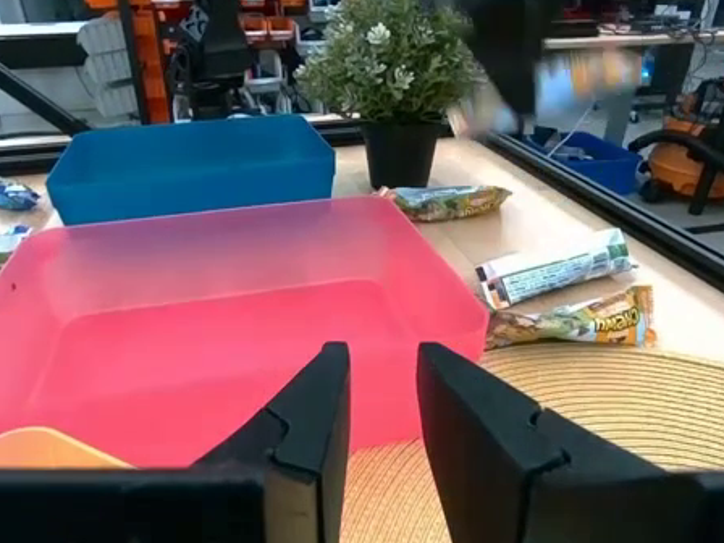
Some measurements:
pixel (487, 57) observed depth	36.6 centimetres
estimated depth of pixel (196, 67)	62.8 centimetres
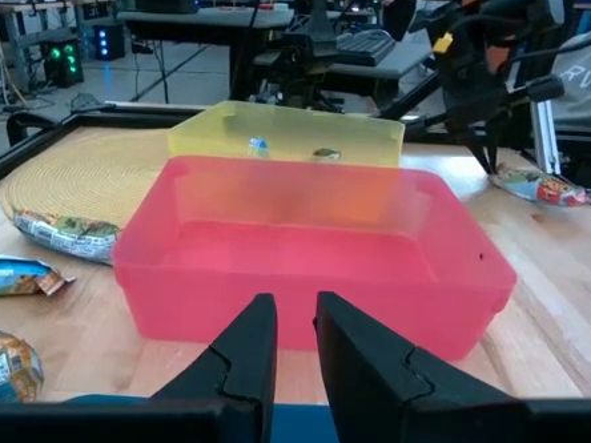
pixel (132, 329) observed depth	30.1 centimetres
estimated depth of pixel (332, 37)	68.6 centimetres
